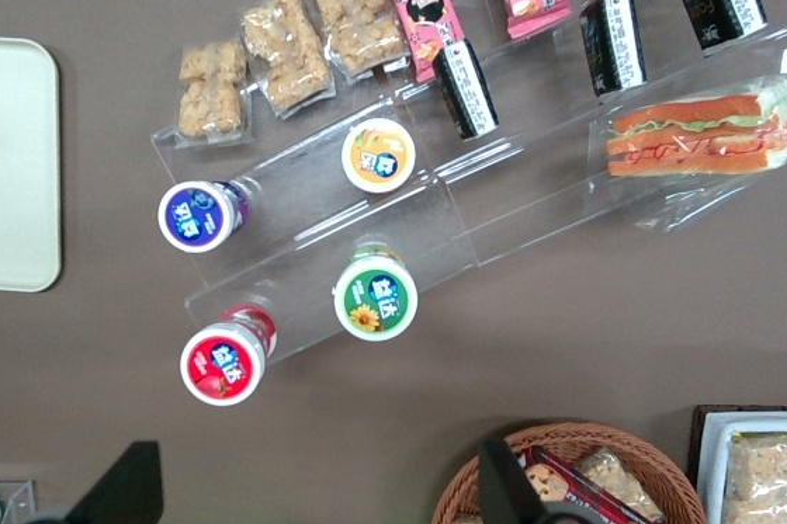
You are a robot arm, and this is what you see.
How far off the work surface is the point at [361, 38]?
Measured up from the work surface, the point at [361, 38] is at 5.7 cm.

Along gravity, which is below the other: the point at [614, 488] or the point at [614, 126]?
Of the point at [614, 488] and the point at [614, 126], the point at [614, 488] is lower.

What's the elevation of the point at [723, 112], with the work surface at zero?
Relative to the work surface, the height of the point at [723, 112] is 23.7 cm.

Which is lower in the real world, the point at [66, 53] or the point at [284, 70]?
Of the point at [66, 53] and the point at [284, 70], the point at [66, 53] is lower.

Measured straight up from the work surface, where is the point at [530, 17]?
Relative to the work surface, the height of the point at [530, 17] is 5.8 cm.

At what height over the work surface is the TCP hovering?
The fingertips are 43.6 cm off the work surface.

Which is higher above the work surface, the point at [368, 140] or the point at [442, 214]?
Of the point at [368, 140] and the point at [442, 214], the point at [368, 140] is higher.

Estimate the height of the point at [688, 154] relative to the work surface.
Relative to the work surface, the height of the point at [688, 154] is 21.3 cm.

